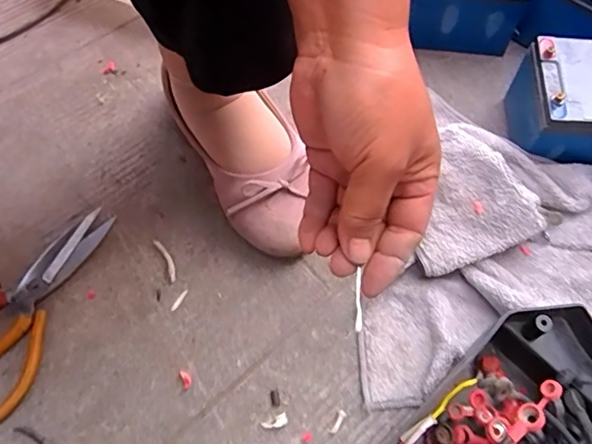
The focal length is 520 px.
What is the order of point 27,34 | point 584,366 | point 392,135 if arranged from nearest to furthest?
point 392,135 < point 584,366 < point 27,34

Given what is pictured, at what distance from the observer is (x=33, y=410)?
45.2 centimetres

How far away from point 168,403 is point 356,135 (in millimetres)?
309

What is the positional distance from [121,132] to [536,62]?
0.42 metres

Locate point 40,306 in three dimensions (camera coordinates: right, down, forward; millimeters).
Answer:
(-216, 71, 475)

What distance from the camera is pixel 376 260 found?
0.936 ft

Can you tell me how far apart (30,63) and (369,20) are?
0.49 meters

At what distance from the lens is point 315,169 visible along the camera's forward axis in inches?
12.04

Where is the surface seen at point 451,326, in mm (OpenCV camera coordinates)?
(135, 89, 441)

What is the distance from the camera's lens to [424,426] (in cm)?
38.4

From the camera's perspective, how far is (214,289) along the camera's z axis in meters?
0.48

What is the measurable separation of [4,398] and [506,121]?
20.87 inches

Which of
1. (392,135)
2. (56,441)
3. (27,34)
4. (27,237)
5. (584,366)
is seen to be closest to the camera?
(392,135)

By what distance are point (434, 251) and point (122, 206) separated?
298 mm

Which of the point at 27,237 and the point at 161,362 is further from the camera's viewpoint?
the point at 27,237

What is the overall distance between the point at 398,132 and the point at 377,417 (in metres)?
0.28

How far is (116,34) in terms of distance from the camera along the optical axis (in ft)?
1.97

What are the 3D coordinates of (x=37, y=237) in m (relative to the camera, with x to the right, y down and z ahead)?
(-0.234, 0.012, 0.505)

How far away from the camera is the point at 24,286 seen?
0.48 metres

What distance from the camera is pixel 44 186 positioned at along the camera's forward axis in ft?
1.74

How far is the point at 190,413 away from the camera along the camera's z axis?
442 mm

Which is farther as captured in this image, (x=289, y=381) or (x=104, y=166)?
(x=104, y=166)

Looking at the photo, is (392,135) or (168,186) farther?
(168,186)
